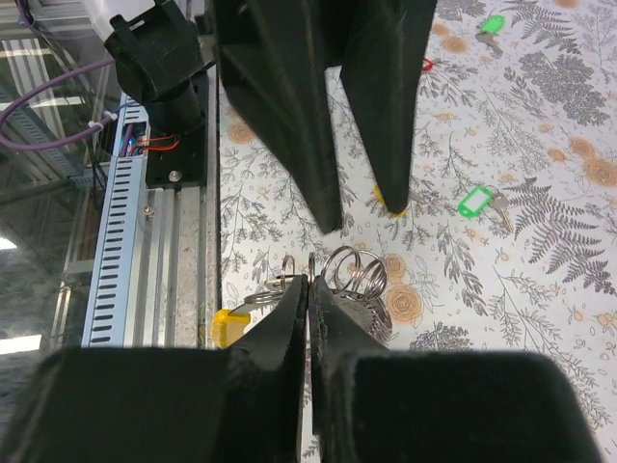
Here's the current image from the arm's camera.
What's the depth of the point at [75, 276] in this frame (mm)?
394mm
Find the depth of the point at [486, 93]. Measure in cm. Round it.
52cm
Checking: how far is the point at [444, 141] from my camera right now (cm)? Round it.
48cm
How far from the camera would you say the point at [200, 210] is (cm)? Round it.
43cm
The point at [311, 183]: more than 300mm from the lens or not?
nope
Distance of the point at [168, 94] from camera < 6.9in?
nope
